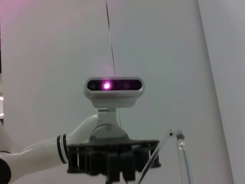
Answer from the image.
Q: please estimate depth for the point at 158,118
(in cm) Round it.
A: 88 cm
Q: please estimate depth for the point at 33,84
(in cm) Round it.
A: 85 cm
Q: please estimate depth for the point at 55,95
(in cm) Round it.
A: 85 cm
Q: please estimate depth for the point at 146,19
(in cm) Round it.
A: 94 cm
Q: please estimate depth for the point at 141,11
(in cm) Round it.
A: 94 cm
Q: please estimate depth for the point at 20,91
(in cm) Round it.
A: 85 cm
